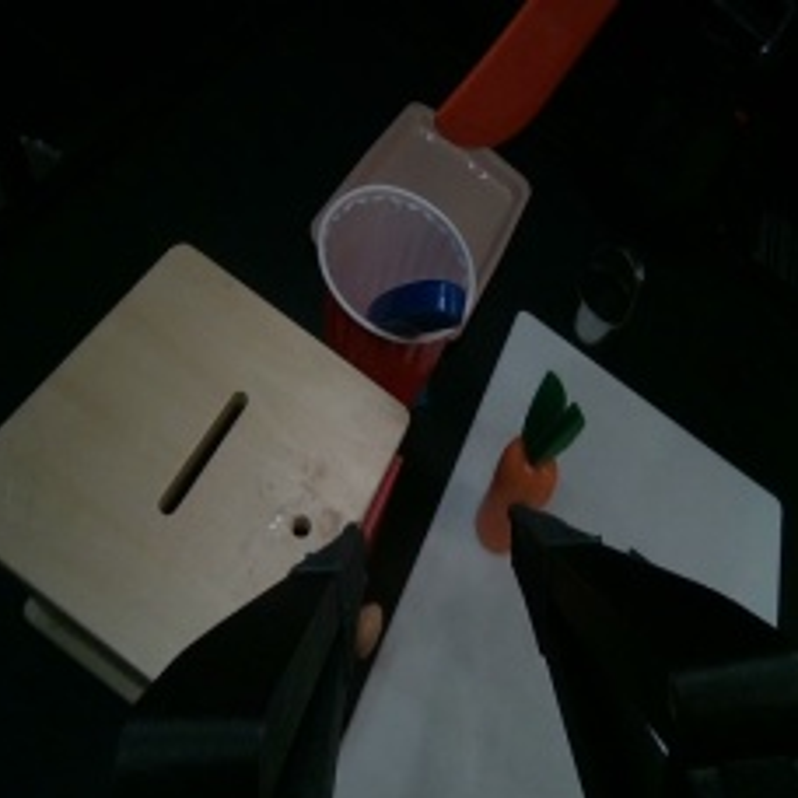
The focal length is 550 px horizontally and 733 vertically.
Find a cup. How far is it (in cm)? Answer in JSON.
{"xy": [610, 288], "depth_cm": 50.7}
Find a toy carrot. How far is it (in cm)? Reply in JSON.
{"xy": [526, 463], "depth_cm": 33.5}
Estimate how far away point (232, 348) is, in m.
0.281
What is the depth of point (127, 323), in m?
0.271
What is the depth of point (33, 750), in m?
0.287
